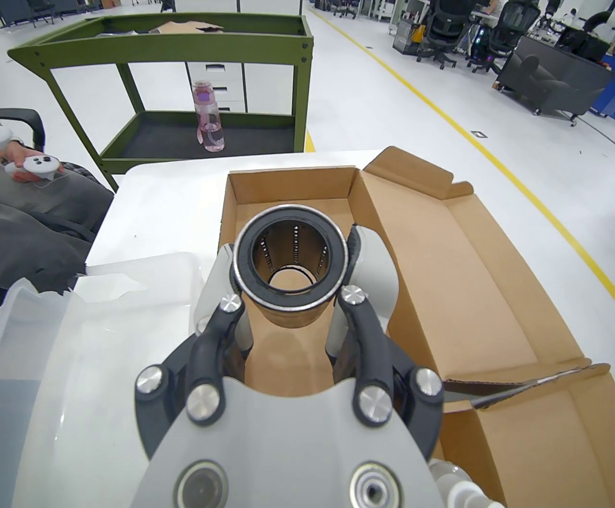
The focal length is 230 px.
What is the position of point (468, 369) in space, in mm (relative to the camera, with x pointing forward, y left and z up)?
(217, -169, -123)

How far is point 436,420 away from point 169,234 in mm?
415

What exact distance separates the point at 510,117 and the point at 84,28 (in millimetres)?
3297

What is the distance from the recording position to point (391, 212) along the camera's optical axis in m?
0.331

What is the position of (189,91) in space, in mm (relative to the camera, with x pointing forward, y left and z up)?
(2045, 1004, 1410)

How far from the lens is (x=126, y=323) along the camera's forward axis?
0.294 meters

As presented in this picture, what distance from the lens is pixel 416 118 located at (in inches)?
76.42

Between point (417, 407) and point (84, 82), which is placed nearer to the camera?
point (417, 407)

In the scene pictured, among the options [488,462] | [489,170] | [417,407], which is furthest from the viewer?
[489,170]

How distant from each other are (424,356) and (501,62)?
4761 mm

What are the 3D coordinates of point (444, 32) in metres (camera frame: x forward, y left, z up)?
(2.682, -1.875, 2.727)

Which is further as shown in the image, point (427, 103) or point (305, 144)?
point (427, 103)

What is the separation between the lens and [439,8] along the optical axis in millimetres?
2510

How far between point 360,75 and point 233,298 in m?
3.183

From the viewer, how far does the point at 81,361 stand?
265 mm

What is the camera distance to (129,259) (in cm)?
35.4

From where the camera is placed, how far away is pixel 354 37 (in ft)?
11.699

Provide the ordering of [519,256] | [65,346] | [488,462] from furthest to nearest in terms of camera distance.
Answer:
[519,256] > [65,346] > [488,462]

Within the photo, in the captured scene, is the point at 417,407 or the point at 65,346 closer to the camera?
the point at 417,407

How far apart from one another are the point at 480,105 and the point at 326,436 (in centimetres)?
331.4

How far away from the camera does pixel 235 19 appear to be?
677 millimetres

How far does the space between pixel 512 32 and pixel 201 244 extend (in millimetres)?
4570

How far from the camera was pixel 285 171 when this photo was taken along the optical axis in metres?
0.373
